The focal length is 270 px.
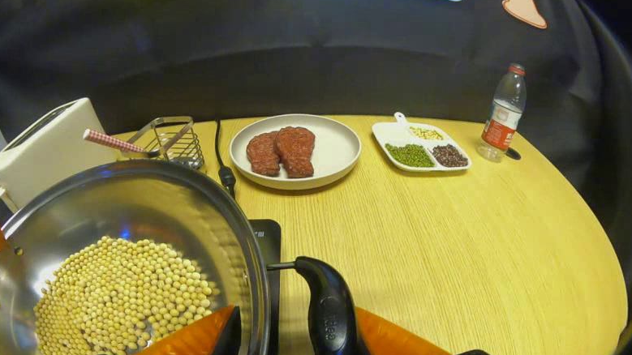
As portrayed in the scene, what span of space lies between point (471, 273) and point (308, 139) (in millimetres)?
325

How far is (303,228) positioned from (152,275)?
17.4cm

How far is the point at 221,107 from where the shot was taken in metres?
0.494

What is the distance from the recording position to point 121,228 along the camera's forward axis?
197mm

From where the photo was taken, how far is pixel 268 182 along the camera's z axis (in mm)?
328

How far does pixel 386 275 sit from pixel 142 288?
9.17 inches

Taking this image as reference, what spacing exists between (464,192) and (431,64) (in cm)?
31.7

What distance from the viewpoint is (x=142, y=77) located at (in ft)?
1.339

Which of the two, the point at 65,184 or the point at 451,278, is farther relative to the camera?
the point at 451,278

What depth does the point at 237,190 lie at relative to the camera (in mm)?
342

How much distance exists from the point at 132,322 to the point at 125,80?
523 millimetres

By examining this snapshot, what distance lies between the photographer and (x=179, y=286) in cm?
16.9

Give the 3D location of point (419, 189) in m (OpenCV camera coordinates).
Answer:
(0.150, 0.016, 0.356)

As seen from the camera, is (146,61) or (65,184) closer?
(65,184)

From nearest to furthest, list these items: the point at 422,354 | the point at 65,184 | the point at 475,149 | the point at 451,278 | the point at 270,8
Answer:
the point at 422,354
the point at 65,184
the point at 451,278
the point at 270,8
the point at 475,149

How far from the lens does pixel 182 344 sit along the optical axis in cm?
8.0

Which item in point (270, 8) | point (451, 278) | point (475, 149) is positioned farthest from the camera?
point (475, 149)

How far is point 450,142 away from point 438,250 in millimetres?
274

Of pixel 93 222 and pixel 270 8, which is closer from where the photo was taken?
pixel 93 222

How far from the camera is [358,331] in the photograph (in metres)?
0.102

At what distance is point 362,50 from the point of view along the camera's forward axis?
0.443 meters

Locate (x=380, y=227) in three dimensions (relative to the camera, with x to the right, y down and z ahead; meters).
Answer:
(0.078, 0.065, 0.297)

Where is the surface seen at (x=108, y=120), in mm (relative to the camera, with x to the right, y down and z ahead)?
(-468, -169, 445)
